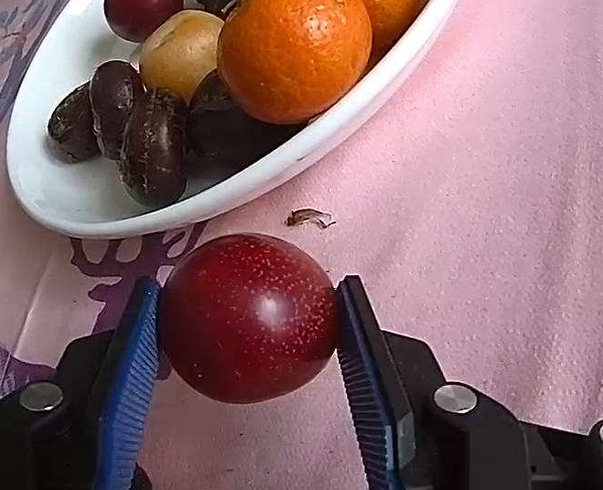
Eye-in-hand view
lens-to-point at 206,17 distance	0.203 meters.
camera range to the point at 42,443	0.072 meters.
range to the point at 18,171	0.233 meters.
